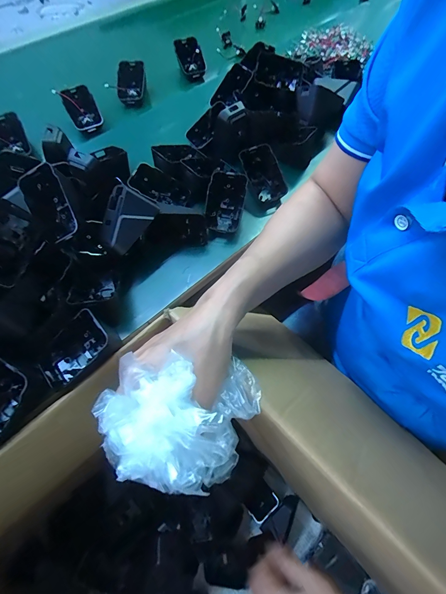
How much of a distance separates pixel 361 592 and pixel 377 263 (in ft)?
1.45

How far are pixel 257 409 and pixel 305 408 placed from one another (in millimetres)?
71

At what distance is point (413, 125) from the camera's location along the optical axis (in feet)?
0.60

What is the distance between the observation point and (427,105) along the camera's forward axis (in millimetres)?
174

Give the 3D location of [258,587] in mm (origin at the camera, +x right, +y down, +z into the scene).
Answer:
(37, 300, 310)

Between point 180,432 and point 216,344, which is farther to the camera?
point 216,344

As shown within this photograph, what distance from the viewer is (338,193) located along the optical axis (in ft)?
1.01

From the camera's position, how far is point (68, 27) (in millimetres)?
688

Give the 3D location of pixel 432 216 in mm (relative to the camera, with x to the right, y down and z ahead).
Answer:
(97, -38, 140)

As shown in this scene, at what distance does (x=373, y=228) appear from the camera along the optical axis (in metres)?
0.23

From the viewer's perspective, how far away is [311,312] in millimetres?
451

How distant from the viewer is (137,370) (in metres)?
0.22

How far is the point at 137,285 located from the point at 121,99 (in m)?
0.36

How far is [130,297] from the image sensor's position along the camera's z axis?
31.7cm

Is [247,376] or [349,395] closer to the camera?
[247,376]

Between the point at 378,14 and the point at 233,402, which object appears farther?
the point at 378,14

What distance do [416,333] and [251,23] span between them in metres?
0.87

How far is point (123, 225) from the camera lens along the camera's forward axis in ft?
0.96

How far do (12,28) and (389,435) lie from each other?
41.48 inches

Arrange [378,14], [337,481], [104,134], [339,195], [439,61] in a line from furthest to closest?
[378,14], [104,134], [339,195], [337,481], [439,61]

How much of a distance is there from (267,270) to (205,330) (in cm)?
8.1

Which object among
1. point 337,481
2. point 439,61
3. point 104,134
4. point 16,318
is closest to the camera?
point 439,61

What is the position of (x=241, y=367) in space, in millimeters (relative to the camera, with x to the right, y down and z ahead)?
(16, 59, 254)
